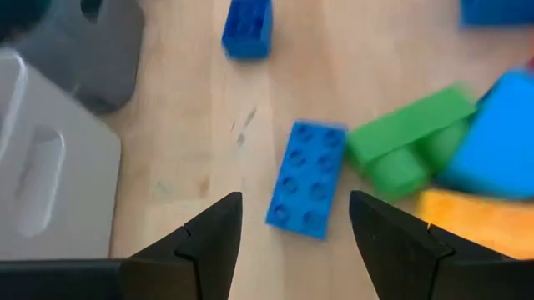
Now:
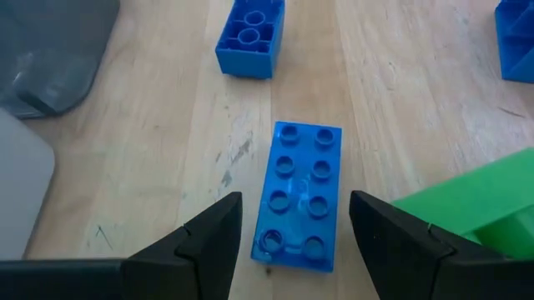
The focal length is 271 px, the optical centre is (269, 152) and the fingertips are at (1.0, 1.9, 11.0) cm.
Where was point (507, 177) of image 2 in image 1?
[438, 105]
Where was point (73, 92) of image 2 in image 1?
[124, 91]
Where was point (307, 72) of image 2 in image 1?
[296, 47]
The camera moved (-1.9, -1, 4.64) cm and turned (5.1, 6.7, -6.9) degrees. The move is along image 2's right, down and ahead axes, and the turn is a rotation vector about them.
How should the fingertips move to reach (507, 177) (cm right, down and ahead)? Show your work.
Same point in image 1: (438, 105)
Lens distortion: small
With the camera's turn undone = (438, 105) rotated by (-5.1, -6.7, 6.9) degrees = (398, 149)
Parallax in x = 398 - 507 = -109 px
Pixels from centre = 398 - 269 = 129 px
Depth = (focal length * move right - pixels from centre * move ahead) / parallax = (271 * (-1.9) - 129 * 4.64) / (-109) = (-514.9 - 598.56) / (-109) = -1113.46 / (-109) = 10.2 cm
Right of the camera ~ 9.1 cm
Down from the camera ~ 1.0 cm
Offset = (right, down, depth) - fingertips = (9.1, 1.0, 10.2) - (1.0, 1.9, 11.0) = (8.1, -0.9, -0.8) cm
Between the fingers? no
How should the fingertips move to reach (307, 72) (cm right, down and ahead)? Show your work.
Same point in image 1: (296, 47)
Lens distortion: small
With the camera's turn undone = (296, 47) rotated by (-5.1, -6.7, 6.9) degrees = (274, 76)
Parallax in x = 274 - 307 = -33 px
Pixels from centre = 274 - 269 = 5 px
Depth = (focal length * move right - pixels from centre * move ahead) / parallax = (271 * (-1.9) - 5 * 4.64) / (-33) = (-514.9 - 23.2) / (-33) = -538.1 / (-33) = 16.3 cm
Right of the camera = (x - centre x) * depth / focal length = (307 - 269) * 16.3 / 271 = 2.3 cm
Down from the camera = (y - centre y) * depth / focal length = (72 - 152) * 16.3 / 271 = -4.8 cm
Offset = (right, down, depth) - fingertips = (2.3, -4.8, 16.3) - (1.0, 1.9, 11.0) = (1.3, -6.7, 5.3) cm
Between the fingers? no
